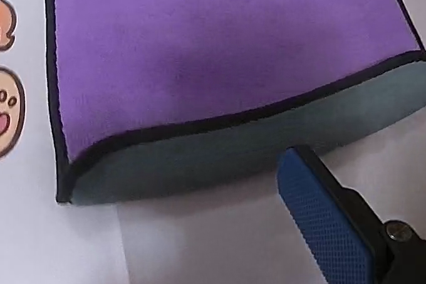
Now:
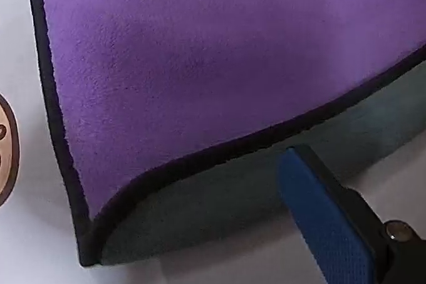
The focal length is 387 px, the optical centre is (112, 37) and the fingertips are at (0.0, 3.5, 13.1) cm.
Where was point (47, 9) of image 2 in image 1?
[57, 14]
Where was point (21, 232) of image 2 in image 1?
[17, 175]
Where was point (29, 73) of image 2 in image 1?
[38, 59]
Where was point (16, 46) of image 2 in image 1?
[32, 39]
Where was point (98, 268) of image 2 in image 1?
[69, 205]
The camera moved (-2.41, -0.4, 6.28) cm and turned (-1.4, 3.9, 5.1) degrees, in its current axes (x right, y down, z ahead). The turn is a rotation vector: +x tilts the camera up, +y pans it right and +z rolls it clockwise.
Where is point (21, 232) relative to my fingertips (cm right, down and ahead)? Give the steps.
Same point in image 1: (17, 175)
Lens distortion: too large to triangulate
Depth ~ 16.2 cm
Right of the camera ~ -4.3 cm
Down from the camera ~ 9.2 cm
Offset = (right, down, depth) - fingertips = (-4.3, 9.2, 16.2) - (0.0, 3.5, 13.1) = (-4.3, 5.7, 3.1) cm
Between the fingers? no
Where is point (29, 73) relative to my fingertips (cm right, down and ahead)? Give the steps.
Same point in image 1: (38, 59)
Lens distortion: too large to triangulate
Depth ~ 19.7 cm
Right of the camera = (x - centre x) * depth / focal length = (29 - 112) * 19.7 / 387 = -4.2 cm
Down from the camera = (y - centre y) * depth / focal length = (73 - 37) * 19.7 / 387 = 1.8 cm
Offset = (right, down, depth) - fingertips = (-4.2, 1.8, 19.7) - (0.0, 3.5, 13.1) = (-4.2, -1.7, 6.6) cm
Between the fingers? no
